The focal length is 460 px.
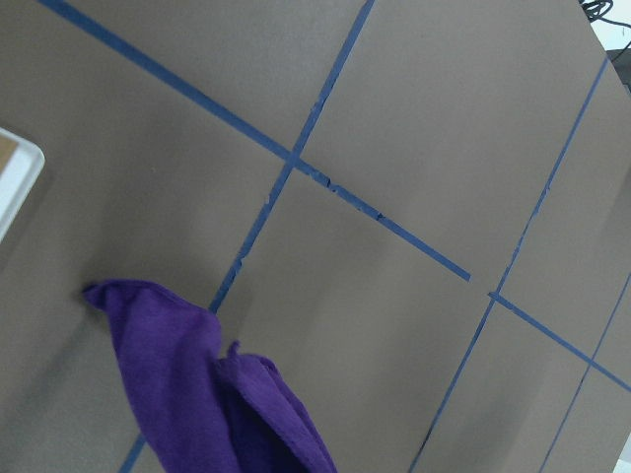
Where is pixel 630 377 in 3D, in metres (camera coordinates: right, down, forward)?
(0.736, 0.325, 1.067)

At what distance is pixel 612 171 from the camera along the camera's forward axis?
0.790 metres

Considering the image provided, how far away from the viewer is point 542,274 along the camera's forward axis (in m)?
0.728

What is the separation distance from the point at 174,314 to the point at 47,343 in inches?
3.66

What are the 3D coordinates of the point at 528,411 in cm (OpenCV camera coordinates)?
(37.8, 30.6, 81.2)

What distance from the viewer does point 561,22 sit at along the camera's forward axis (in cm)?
61.2

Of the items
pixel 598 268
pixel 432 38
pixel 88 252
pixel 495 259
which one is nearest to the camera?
pixel 88 252

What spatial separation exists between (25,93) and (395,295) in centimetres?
41.0

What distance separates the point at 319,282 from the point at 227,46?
23.9 cm

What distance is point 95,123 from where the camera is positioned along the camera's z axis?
32.6 cm

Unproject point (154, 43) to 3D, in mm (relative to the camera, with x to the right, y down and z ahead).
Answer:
(-119, -144, 336)

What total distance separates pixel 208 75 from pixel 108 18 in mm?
79

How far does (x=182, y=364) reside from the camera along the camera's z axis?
1.100 feet

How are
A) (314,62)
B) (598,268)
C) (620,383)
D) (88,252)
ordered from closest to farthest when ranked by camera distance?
(88,252)
(314,62)
(598,268)
(620,383)

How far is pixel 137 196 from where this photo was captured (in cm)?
35.4

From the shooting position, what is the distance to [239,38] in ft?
1.219

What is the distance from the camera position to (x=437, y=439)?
26.16 inches

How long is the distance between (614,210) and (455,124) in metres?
0.479

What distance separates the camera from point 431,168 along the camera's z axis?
530 mm

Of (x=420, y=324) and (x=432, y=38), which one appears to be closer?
(x=432, y=38)

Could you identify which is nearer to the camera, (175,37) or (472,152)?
(175,37)

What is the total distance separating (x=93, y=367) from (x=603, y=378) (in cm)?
102.2

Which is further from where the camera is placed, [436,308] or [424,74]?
[436,308]
